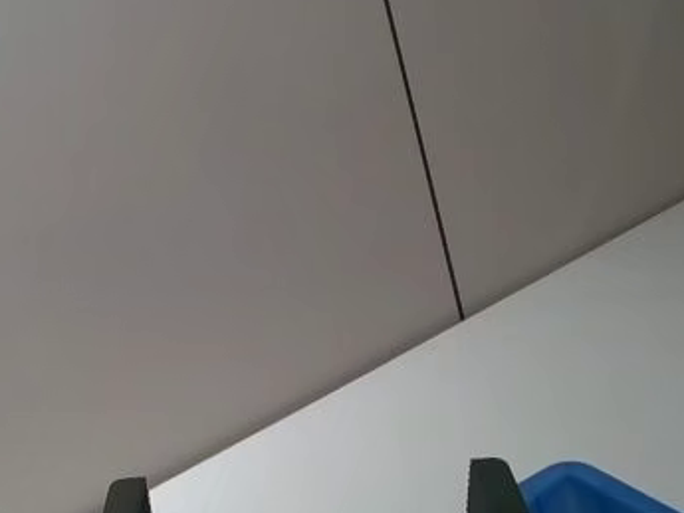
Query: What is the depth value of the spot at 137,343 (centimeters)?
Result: It's about 51.4 centimetres away.
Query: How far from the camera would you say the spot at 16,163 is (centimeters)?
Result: It's 45.7 centimetres away.
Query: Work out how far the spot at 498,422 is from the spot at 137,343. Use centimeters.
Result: Roughly 24.3 centimetres in a straight line.
